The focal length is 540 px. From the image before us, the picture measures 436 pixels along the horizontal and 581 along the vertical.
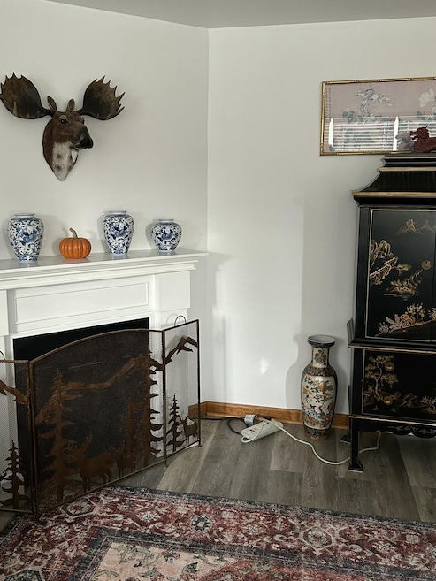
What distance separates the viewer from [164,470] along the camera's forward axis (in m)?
2.94

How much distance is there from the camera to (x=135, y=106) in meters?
3.04

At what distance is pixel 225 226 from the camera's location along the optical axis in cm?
343

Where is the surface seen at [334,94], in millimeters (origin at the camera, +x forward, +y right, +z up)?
(3153, 686, 1155)

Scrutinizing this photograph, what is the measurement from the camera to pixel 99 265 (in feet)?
8.71

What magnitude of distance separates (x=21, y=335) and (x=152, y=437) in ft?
2.90

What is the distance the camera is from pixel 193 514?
254 cm

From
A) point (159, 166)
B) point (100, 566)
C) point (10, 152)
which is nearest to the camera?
point (100, 566)

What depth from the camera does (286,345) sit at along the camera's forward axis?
3482 millimetres

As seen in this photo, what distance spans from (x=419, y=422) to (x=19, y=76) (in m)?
2.68

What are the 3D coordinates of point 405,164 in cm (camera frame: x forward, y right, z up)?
(281, 97, 65)

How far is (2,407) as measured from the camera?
7.99 ft

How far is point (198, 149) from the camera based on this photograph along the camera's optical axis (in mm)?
3315

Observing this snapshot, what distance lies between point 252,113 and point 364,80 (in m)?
0.67

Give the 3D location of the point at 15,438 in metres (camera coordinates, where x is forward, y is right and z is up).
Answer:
(2.50, -0.93, -0.67)

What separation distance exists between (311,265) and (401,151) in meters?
0.83

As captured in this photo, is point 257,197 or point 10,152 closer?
point 10,152

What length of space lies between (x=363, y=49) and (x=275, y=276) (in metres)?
1.43

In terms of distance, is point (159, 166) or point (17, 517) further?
point (159, 166)

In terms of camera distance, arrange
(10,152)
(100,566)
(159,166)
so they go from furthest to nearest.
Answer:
(159,166)
(10,152)
(100,566)

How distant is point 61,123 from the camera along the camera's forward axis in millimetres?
2723

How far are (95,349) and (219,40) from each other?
1996 mm
